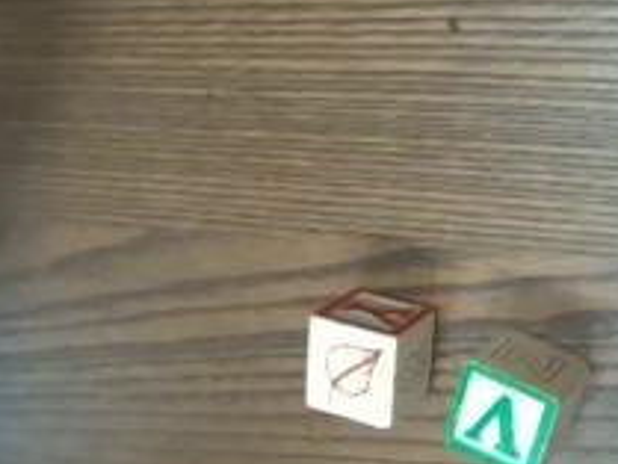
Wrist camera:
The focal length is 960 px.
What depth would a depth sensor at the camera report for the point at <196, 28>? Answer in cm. 32.9 centimetres.
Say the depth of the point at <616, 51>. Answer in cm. 25.4 centimetres.
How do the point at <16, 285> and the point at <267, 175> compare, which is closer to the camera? The point at <267, 175>.
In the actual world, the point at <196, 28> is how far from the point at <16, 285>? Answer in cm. 14.1 centimetres.
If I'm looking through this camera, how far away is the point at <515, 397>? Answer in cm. 26.1 centimetres.
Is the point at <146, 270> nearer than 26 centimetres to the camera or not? No.
